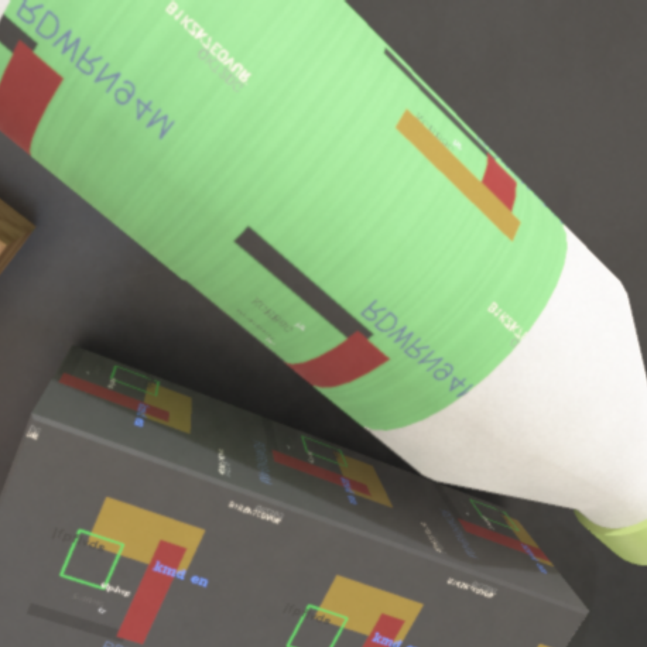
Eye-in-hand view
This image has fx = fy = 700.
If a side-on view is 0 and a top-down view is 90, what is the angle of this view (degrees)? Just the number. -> 71
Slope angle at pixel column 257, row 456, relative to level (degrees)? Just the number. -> 90
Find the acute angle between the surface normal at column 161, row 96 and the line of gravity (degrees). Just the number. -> 11
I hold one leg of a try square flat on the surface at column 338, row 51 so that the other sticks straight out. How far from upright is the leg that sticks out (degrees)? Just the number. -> 39
